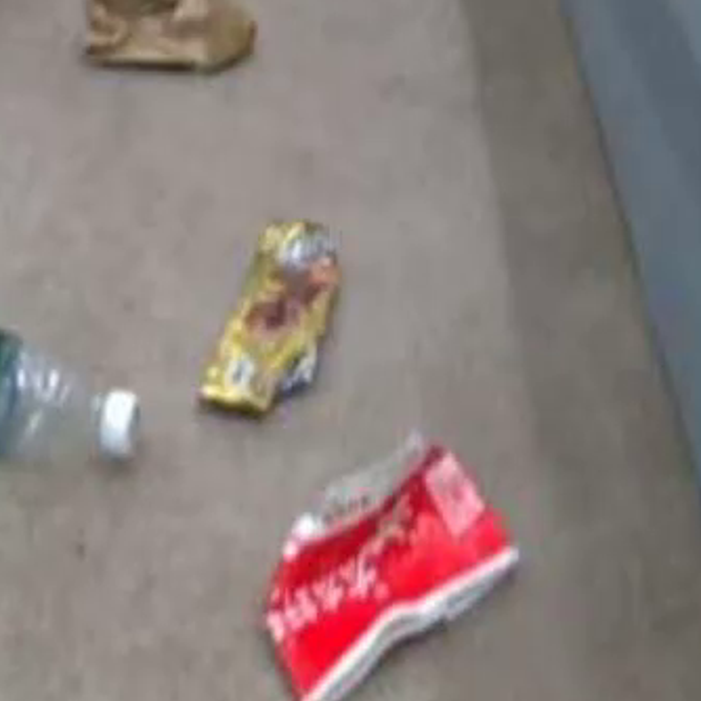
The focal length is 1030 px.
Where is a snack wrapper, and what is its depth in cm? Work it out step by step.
Pixel: (399, 550)
Opposite edges: (272, 639), (479, 492)
Size in the image = √((479 − 272)² + (639 − 492)²) = 254 px
True size ≈ 15.5 cm
Depth = focal length × true size / size in the image = 1030 × 15.5 / 254 = 62.9 cm
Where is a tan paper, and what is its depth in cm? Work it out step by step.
Pixel: (156, 26)
Opposite edges: (87, 22), (255, 22)
Size in the image = 255 − 87 = 168 px
True size ≈ 17.7 cm
Depth = focal length × true size / size in the image = 1030 × 17.7 / 168 = 108.5 cm
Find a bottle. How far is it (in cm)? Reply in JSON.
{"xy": [22, 404], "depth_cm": 70.1}
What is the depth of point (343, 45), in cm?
115.1
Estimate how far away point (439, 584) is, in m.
0.63
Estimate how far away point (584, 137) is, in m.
1.04
